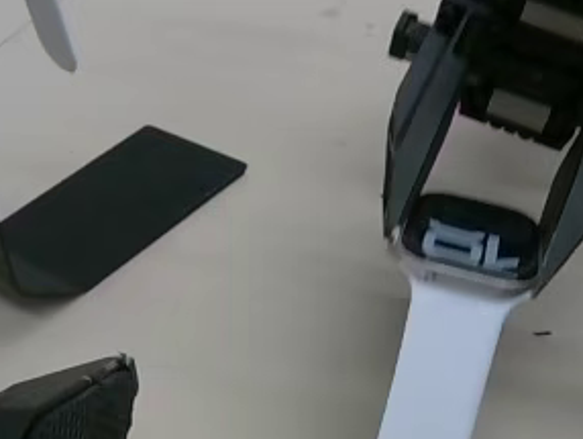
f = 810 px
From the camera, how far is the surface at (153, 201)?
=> 32.6 centimetres.
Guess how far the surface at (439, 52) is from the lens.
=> 22.6 centimetres.
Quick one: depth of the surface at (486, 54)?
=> 22.4 centimetres.
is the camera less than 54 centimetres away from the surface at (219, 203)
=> Yes.
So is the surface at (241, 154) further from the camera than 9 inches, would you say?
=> Yes.
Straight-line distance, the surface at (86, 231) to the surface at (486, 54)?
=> 16.5 centimetres.
